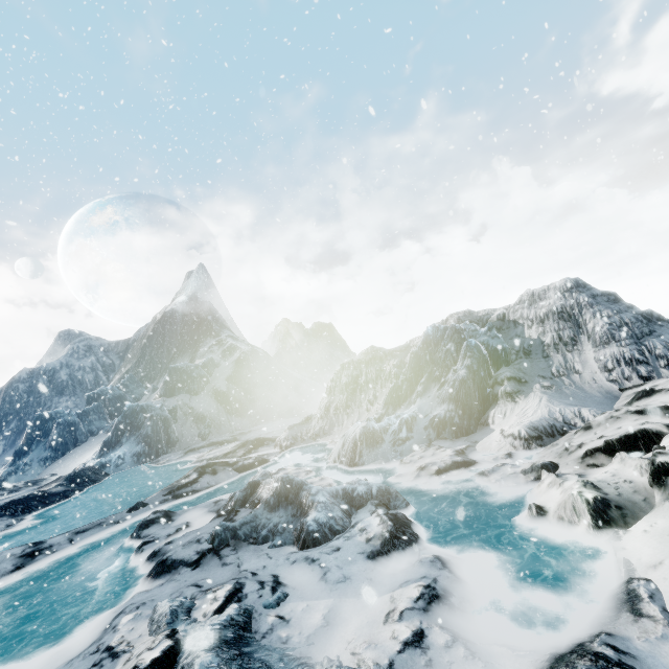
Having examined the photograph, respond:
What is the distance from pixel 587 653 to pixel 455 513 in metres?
4.76

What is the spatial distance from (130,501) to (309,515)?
48.0 ft

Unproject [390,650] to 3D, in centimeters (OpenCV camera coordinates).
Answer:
(66, 376, 397)

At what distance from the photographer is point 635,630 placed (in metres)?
3.56

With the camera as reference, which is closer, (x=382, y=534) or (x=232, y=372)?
(x=382, y=534)

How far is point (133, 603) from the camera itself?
20.9 ft

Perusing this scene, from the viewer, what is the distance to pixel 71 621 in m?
6.92

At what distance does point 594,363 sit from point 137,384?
57216 millimetres

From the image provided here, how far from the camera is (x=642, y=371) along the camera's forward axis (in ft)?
38.6

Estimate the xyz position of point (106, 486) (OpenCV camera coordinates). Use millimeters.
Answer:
(-16548, 11019, 24234)

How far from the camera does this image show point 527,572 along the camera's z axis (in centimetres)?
530

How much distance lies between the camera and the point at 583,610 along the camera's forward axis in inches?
168

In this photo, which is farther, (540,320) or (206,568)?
(540,320)

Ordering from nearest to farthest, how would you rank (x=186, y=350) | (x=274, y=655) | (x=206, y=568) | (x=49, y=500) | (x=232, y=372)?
(x=274, y=655), (x=206, y=568), (x=49, y=500), (x=232, y=372), (x=186, y=350)

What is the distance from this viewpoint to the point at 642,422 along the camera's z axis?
7.44 m

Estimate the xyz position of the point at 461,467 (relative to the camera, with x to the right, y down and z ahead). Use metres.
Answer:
(3.72, 3.91, 9.80)

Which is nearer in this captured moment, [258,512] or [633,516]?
[633,516]

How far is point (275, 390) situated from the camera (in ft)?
144

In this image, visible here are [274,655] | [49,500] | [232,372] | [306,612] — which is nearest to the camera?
[274,655]

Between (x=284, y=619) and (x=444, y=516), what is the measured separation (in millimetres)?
4374

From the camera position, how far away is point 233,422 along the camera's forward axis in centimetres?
3838

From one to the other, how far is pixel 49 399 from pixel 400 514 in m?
93.4

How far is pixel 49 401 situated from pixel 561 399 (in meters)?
94.7
